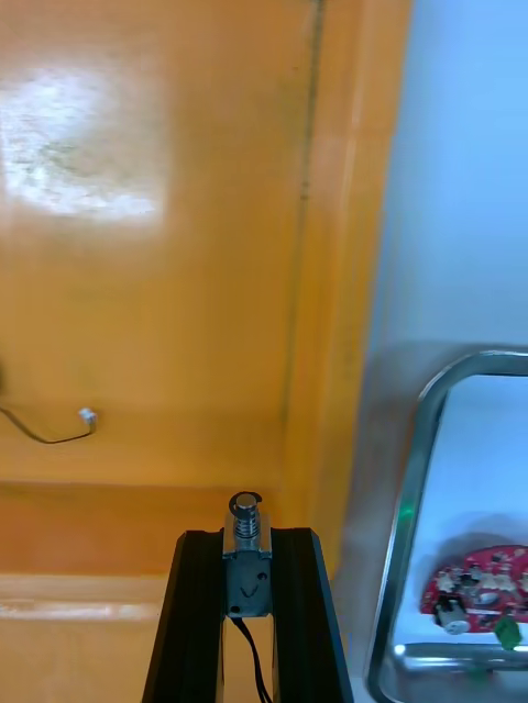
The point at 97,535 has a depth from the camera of 228 millimetres.
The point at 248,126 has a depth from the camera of 210 millimetres.
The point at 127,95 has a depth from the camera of 205 millimetres.
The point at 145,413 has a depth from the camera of 251 millimetres.
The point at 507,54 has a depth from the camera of 207 millimetres.
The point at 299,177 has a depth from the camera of 217 millimetres.
